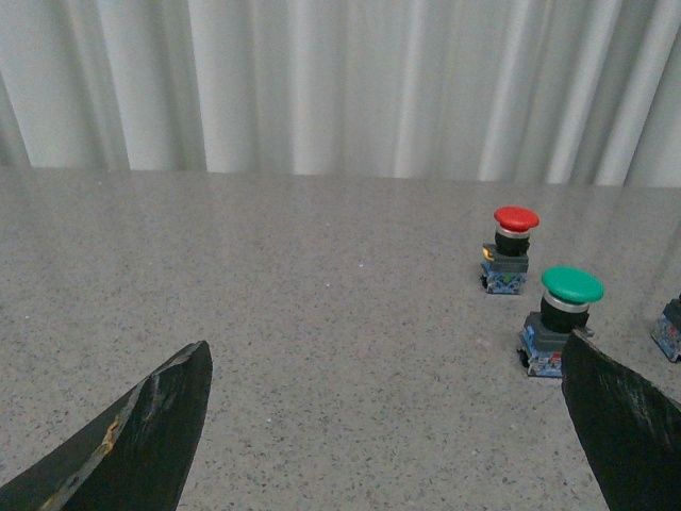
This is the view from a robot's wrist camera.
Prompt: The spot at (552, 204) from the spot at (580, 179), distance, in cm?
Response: 14.3 centimeters.

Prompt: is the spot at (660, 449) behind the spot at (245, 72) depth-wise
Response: No.

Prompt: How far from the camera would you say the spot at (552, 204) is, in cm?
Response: 61.2 centimeters.

